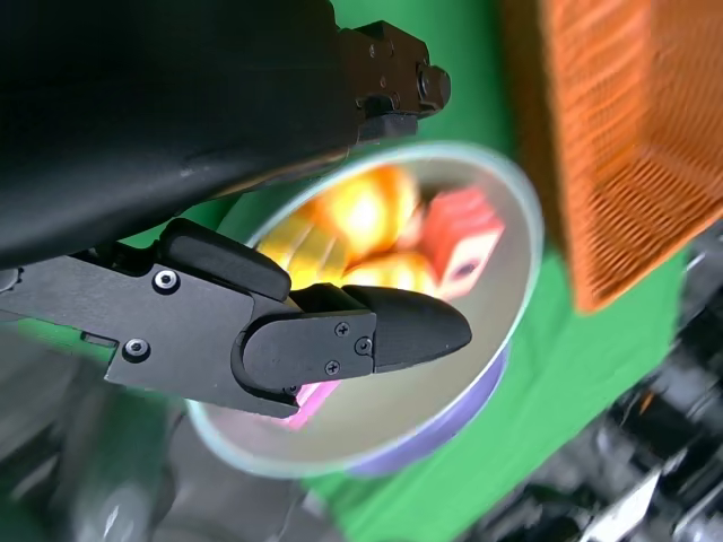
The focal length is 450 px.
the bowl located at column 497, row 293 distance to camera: 11.7in
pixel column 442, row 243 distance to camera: 10.3in
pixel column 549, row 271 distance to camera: 17.7in
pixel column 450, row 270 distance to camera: 10.5in
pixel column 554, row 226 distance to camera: 12.6in
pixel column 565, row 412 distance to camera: 27.3in
